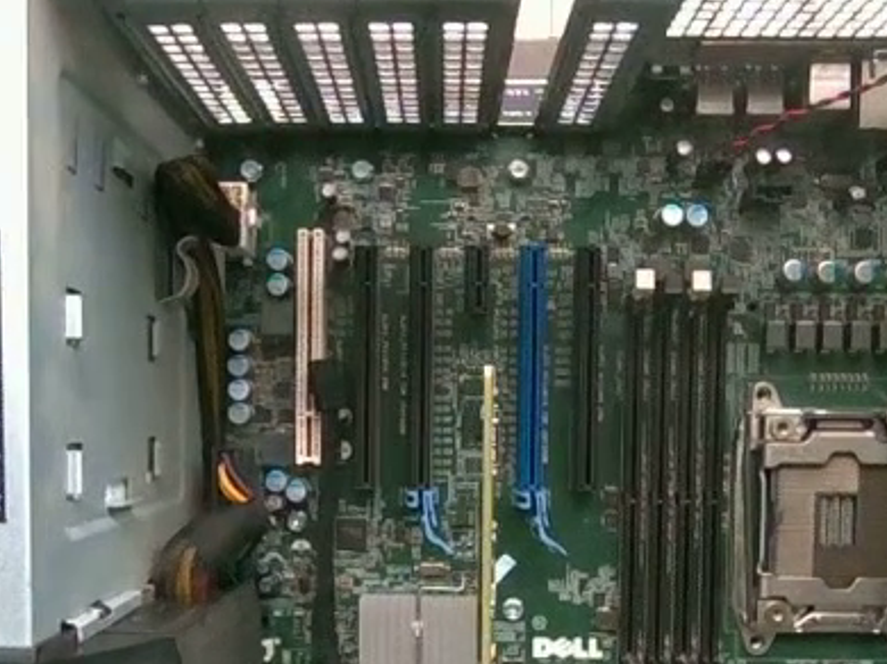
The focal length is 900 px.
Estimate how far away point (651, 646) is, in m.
0.335
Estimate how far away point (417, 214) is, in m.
0.336
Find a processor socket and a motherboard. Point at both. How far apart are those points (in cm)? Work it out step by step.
Processor socket: at (835, 485), depth ~ 33.3 cm
Motherboard: at (781, 492), depth ~ 33.4 cm
Difference in the image plane ~ 2.0 cm
Depth difference = 33.4 - 33.3 = 0.1 cm
Total distance = sqrt(difference in the image plane**2 + depth difference**2) = sqrt(2.0**2 + 0.1**2) = 2.0 cm
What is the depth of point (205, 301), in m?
0.319
